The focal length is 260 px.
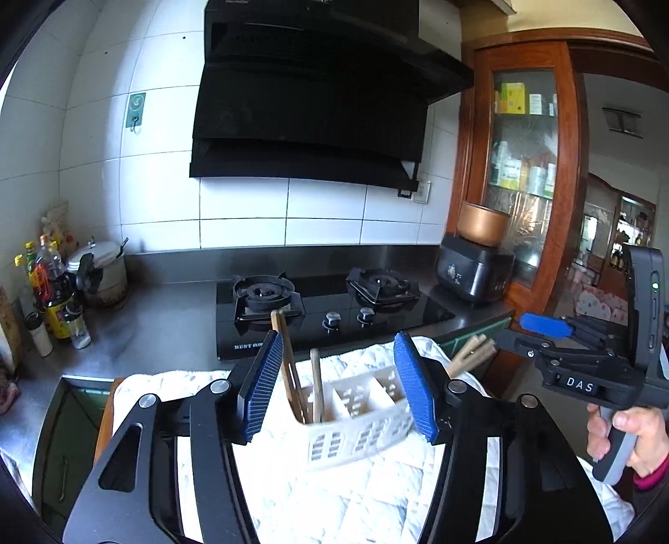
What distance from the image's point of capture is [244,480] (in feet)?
0.834

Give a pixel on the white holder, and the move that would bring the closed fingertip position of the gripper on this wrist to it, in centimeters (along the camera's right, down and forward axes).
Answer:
(359,422), offset (2.5, 13.9, 12.7)

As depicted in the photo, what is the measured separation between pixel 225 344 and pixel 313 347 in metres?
0.219

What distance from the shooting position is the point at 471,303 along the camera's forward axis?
0.933 meters

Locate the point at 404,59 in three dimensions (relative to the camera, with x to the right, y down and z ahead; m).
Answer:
(0.214, -0.679, 0.603)

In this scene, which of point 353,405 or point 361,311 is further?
point 361,311

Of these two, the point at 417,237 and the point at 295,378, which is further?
the point at 417,237

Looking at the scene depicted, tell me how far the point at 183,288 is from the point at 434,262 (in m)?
1.189

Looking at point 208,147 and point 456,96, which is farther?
point 456,96

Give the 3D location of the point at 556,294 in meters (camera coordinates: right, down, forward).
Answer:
(0.973, 0.104, 0.836)

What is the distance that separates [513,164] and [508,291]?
0.598 m

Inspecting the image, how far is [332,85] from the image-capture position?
2.403 feet

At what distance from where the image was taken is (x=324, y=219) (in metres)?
1.020

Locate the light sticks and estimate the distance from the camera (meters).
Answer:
(470, 353), 0.302 meters

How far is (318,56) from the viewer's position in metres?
0.609

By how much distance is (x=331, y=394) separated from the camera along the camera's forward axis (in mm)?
305

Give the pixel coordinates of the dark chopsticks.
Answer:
[286,364]

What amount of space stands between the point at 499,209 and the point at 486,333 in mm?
611

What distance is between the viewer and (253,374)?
0.089 meters

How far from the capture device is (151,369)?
1.417 ft
